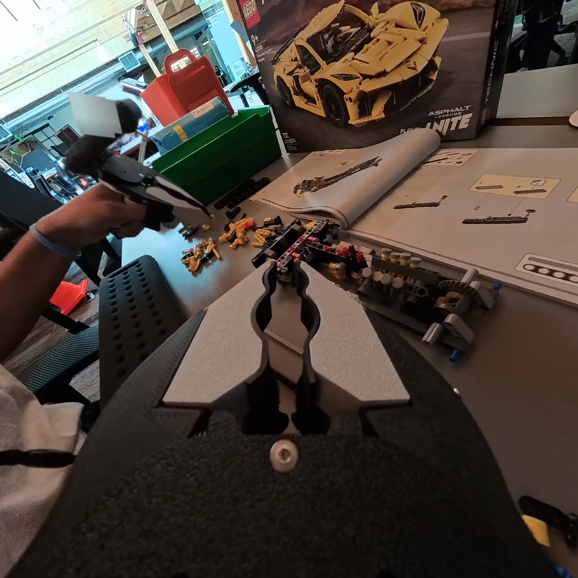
1. Which is nearer in depth, the surface at (168, 278) or the surface at (318, 290)?
The surface at (318, 290)
2. Which of the surface at (160, 41) and the surface at (242, 226) is at the greater distance from the camera?
The surface at (160, 41)
3. The surface at (569, 18) further away than the surface at (234, 14)?
No
4. Tell me the distance between the camera and the surface at (57, 50). A rough figure will do. Don't use digits.
Four hundred twelve centimetres
